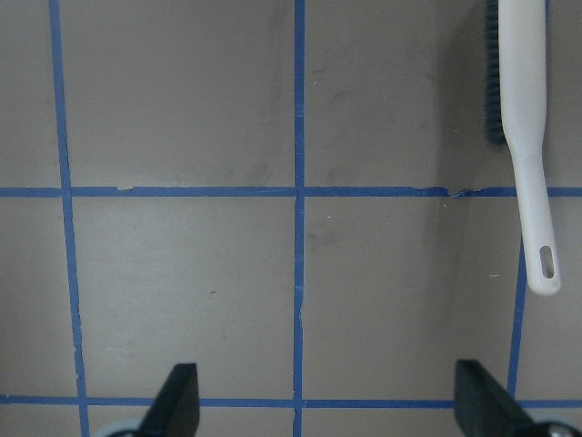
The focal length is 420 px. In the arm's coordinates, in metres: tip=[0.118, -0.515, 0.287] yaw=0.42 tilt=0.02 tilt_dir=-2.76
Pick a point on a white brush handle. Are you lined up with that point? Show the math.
White brush handle: at (522, 17)
Where the gripper would land: (311, 248)
Gap right in the picture ≈ 0.183 m
Gap up in the picture ≈ 0.209 m
Picture right, in the arm's axes = (cos(yaw), sin(yaw)) = (cos(0.42), sin(0.42)) = (0.913, 0.408)
Picture up, in the arm's axes = (-sin(yaw), cos(yaw)) = (-0.408, 0.913)
Move = gap right · picture right + gap up · picture up = 0.183 · (0.913, 0.408) + 0.209 · (-0.408, 0.913) = (0.082, 0.265) m
New position = tip + move = (0.118, -0.515) + (0.082, 0.265) = (0.200, -0.250) m
Length of the move = √(0.082² + 0.265²) = 0.277 m
Lined up (within 0.02 m)? 0.277 ≥ 0.02, so no
